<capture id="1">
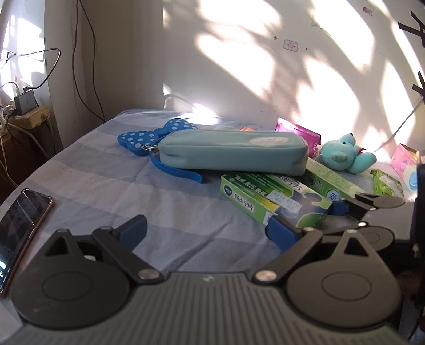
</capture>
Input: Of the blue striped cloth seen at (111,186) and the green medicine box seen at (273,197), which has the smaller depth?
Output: green medicine box
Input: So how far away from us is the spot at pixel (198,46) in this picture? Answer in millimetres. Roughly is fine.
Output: 400
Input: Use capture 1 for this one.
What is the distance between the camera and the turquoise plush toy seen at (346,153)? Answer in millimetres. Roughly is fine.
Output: 300
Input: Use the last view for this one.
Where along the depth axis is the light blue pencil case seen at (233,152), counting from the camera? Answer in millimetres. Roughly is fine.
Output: 250
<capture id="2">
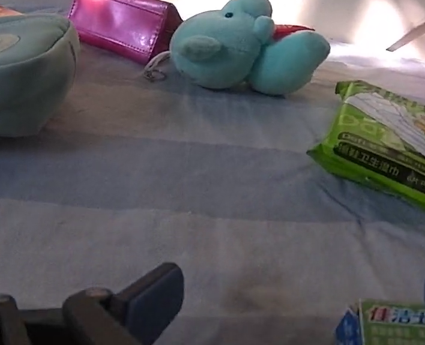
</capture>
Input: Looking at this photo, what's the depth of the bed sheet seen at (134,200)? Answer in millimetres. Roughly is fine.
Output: 222
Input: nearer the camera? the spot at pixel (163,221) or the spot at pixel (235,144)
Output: spot at pixel (163,221)
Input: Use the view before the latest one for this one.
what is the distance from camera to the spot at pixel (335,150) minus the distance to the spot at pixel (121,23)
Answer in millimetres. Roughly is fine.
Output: -62
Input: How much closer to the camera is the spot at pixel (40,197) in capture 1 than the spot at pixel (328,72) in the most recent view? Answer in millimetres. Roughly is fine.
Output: 199
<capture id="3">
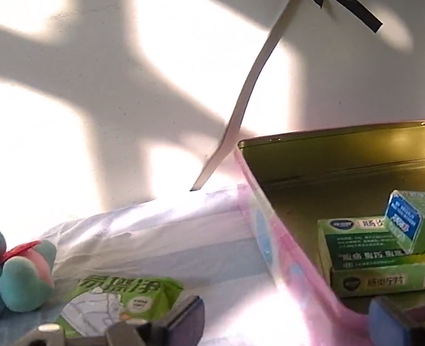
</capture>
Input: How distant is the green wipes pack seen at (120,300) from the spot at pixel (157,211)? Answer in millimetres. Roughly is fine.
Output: 188
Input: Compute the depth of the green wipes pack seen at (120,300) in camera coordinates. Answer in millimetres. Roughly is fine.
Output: 267
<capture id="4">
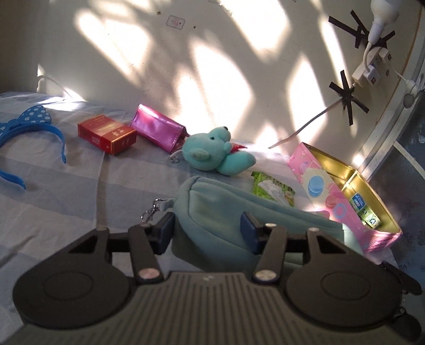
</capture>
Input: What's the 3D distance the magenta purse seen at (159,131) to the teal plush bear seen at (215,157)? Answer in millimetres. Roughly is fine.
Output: 106
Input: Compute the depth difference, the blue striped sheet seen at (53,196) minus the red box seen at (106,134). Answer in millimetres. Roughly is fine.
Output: -84
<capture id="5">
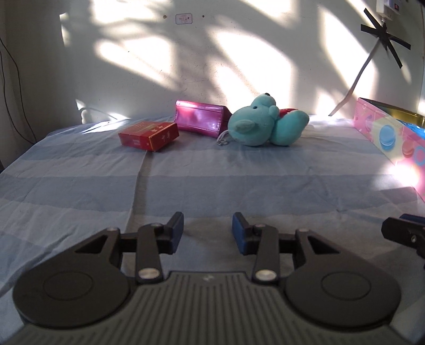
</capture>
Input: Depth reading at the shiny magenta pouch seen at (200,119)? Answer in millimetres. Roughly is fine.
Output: 312
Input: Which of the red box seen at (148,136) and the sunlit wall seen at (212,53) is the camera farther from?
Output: sunlit wall
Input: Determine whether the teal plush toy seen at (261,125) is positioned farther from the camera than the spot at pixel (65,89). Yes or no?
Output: No
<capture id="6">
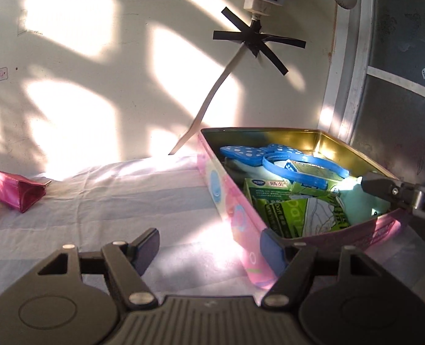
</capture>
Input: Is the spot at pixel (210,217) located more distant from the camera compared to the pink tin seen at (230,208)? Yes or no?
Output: Yes
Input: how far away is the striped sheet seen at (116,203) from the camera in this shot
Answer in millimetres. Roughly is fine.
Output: 314
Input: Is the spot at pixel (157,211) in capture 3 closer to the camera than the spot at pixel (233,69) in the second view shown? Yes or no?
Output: No
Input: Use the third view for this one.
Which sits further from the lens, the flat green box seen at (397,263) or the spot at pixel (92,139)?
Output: spot at pixel (92,139)
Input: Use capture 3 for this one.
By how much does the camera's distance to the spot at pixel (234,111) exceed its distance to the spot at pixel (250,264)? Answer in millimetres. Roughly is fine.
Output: 138
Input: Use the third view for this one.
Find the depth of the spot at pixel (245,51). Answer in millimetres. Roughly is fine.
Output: 446
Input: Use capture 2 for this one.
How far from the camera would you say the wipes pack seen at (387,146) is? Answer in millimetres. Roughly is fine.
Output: 254
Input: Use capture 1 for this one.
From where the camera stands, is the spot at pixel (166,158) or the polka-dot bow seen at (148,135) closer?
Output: spot at pixel (166,158)
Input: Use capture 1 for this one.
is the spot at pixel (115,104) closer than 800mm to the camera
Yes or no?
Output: Yes
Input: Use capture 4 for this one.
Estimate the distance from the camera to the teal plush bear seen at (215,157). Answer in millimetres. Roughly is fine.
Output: 292
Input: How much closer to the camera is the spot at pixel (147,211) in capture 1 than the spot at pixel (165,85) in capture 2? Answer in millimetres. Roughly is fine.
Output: 95
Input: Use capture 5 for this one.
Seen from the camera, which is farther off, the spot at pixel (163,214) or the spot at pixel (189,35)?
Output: spot at pixel (189,35)
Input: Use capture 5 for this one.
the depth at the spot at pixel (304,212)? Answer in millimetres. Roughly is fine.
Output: 168
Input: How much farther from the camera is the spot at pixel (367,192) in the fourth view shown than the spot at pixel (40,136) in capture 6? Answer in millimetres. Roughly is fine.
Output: 142
